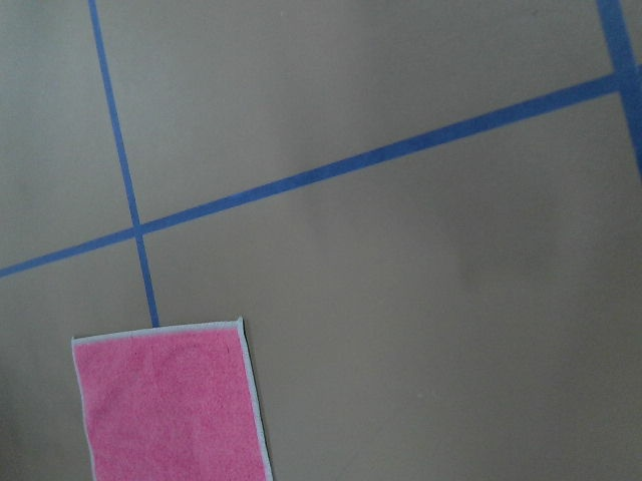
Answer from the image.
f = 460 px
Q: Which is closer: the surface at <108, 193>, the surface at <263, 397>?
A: The surface at <263, 397>.
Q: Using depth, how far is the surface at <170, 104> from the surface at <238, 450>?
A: 0.295m.
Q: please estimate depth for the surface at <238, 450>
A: 0.384m.
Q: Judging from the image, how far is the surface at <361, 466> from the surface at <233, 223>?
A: 0.204m.
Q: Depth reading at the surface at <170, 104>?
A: 0.390m.
